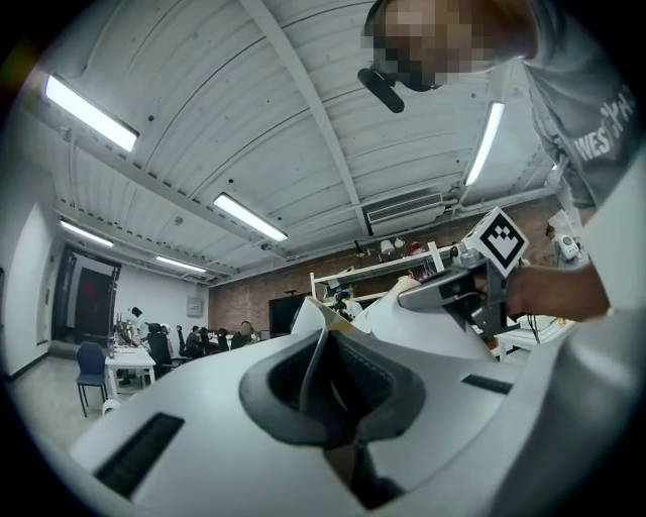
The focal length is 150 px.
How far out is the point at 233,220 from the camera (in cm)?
226.8

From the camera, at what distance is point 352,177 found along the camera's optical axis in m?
1.87

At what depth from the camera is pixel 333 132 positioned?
1114 mm

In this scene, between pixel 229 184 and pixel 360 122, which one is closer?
pixel 360 122

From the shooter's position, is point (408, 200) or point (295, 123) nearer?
point (295, 123)

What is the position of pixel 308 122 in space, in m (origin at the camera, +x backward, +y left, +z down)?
(-1.151, 0.162, -1.269)

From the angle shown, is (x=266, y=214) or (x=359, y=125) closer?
(x=359, y=125)

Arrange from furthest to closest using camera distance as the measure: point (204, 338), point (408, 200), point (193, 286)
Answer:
point (193, 286) > point (204, 338) > point (408, 200)

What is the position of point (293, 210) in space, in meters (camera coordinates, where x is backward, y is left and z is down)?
(-2.340, 0.515, -0.750)

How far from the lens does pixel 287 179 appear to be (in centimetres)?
175.7

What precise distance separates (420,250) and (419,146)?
144.9 centimetres

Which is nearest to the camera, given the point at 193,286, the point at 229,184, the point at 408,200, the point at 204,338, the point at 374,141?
the point at 374,141

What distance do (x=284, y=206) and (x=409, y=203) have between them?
6.434 feet

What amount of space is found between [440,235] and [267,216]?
3.17m

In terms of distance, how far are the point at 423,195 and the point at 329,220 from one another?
1.66m

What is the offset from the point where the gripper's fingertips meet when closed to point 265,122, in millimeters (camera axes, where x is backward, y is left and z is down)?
(-964, 555, -1294)

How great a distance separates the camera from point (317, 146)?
1.41 metres

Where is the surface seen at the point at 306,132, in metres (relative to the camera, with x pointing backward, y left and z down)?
(-1.245, 0.189, -1.226)

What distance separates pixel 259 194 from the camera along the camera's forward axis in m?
1.91

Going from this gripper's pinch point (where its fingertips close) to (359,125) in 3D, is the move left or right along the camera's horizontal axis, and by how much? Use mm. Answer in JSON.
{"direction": "right", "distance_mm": 333}

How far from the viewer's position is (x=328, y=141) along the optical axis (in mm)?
1195

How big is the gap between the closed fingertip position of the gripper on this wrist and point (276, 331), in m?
3.19

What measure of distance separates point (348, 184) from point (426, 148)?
1.12 m

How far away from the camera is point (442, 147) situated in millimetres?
1415

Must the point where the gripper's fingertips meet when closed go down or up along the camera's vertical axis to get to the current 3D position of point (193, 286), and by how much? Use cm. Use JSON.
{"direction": "down", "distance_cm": 87.4}

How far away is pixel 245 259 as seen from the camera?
378.4 centimetres

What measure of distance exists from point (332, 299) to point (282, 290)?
151.6 cm
